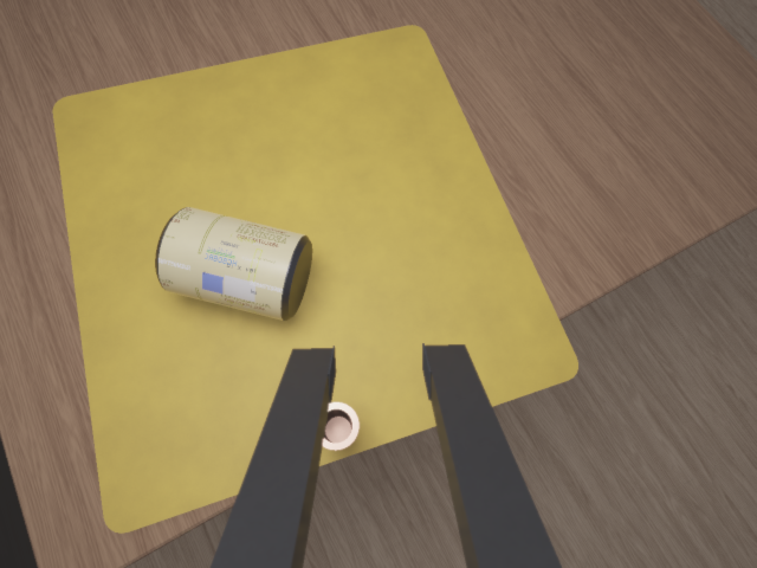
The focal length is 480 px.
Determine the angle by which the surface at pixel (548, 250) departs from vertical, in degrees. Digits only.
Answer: 90
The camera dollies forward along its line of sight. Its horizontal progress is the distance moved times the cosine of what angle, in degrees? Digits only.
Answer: 70
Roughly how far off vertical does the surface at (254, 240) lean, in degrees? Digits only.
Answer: 73
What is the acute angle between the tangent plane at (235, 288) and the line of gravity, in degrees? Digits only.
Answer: 41
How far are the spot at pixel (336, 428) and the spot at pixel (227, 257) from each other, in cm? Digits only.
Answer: 17
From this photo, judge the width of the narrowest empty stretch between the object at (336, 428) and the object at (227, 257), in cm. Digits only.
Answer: 8
